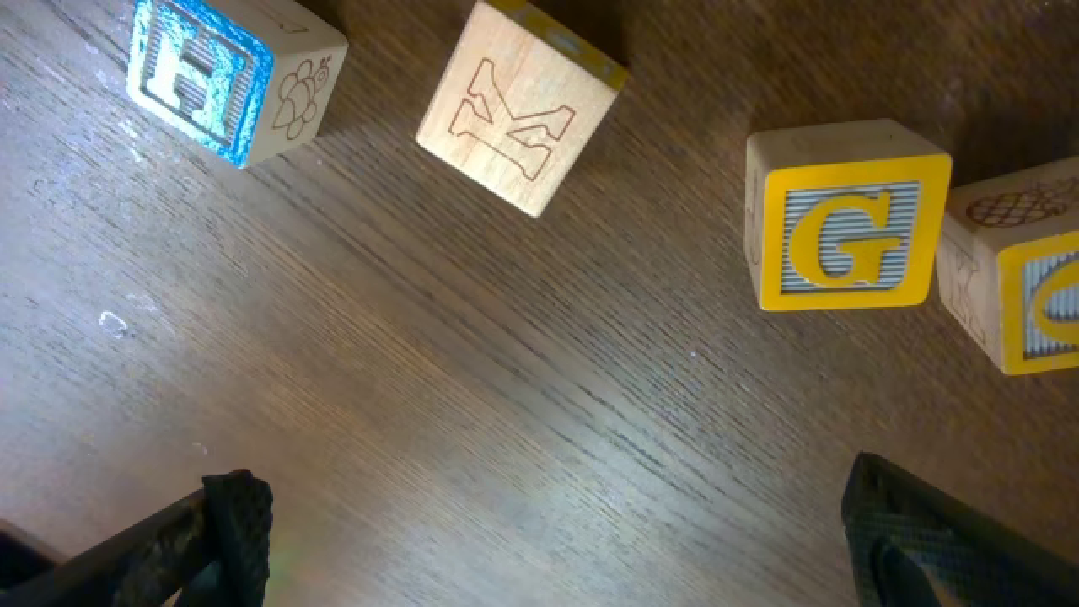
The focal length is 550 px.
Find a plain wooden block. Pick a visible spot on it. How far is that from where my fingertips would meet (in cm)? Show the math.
Where the fingertips would meet: at (535, 498), depth ≈ 9.5 cm
Plain wooden block: at (518, 103), depth ≈ 10.5 cm
Ahead = object depth − fingertip depth = 10.5 − 9.5 = 1.0 cm
Right of the fingertips ≈ -0.3 cm
Down from the fingertips ≈ -7.2 cm
Straight-line distance = √(ahead² + right² + down²) = √(1.0² + (-0.3)² + (-7.2)²) = 7.3 cm
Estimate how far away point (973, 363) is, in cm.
14.2
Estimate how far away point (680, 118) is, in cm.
12.7
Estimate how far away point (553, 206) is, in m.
0.14
